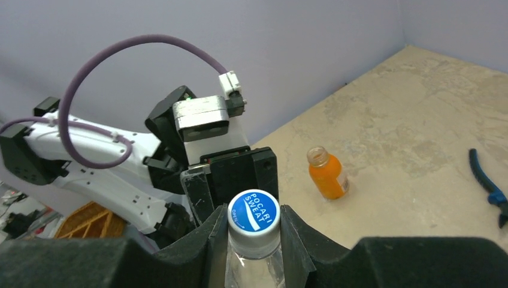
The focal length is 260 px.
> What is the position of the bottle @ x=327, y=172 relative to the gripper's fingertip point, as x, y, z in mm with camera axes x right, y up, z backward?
(132, -12, -344)
